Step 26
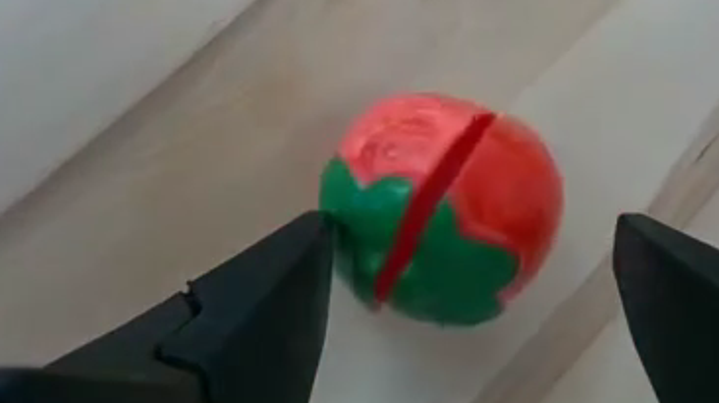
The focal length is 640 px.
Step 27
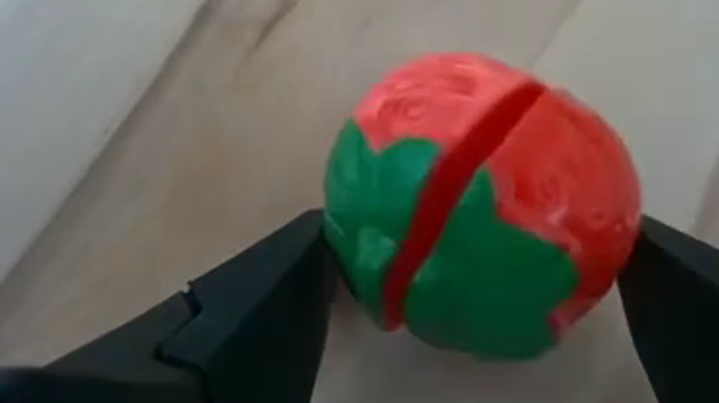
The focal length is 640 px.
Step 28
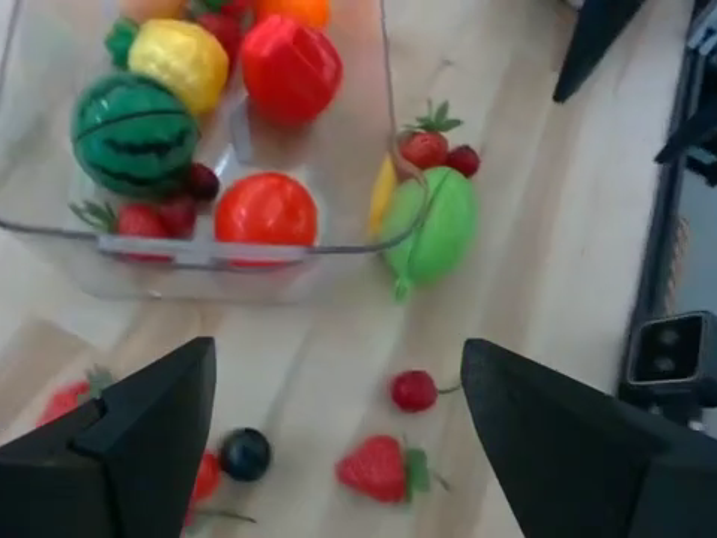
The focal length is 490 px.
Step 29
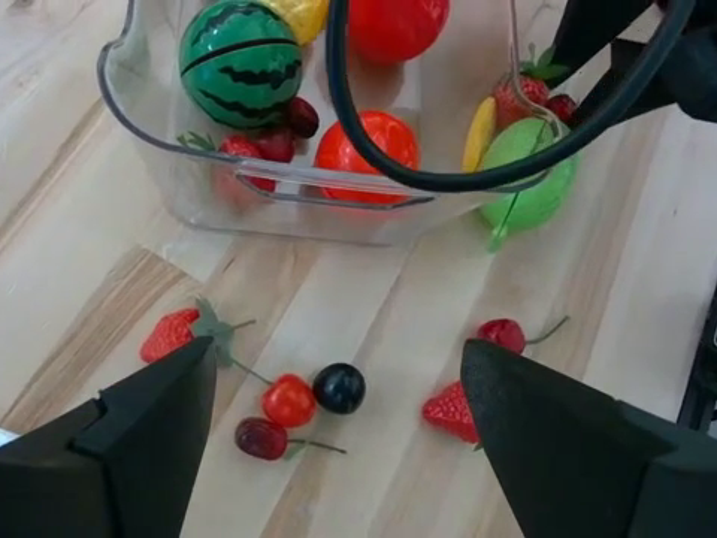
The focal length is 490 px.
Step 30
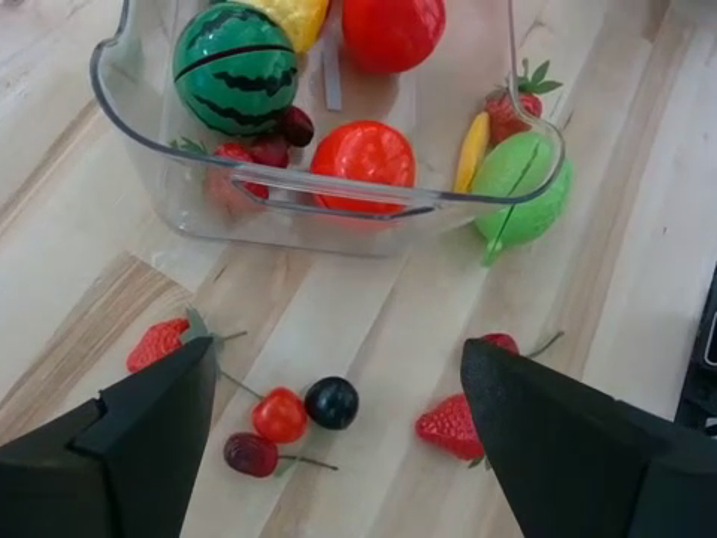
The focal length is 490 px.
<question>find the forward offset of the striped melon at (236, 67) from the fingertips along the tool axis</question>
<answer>13.6 cm</answer>
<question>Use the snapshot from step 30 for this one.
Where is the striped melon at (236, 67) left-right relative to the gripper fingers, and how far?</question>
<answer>left by 3.7 cm</answer>
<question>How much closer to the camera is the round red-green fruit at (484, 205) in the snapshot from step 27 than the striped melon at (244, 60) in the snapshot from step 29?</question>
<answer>13.9 cm</answer>
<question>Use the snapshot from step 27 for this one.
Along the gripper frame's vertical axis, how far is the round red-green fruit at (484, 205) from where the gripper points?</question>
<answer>up by 1.9 cm</answer>
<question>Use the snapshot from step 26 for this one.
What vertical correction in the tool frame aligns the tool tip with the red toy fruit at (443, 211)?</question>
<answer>up by 0.7 cm</answer>
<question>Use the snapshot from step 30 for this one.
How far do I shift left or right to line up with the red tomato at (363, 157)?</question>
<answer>right by 2.1 cm</answer>
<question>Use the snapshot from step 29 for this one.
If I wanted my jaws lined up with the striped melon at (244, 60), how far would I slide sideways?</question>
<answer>left by 3.4 cm</answer>
